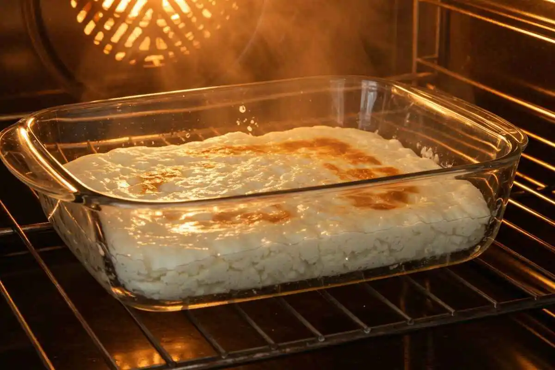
true distance the white cottage cheese at (275, 219) to the surface at (242, 158): 12.8 centimeters.
direct distance the surface at (310, 106)–the surface at (262, 247): 25.6 centimeters.
the white cottage cheese at (275, 219) z distance from camera: 78.2 centimeters.
distant one of the surface at (262, 247), the surface at (310, 106): The surface at (310, 106).
the surface at (323, 32) depth estimate: 103.2 centimeters.
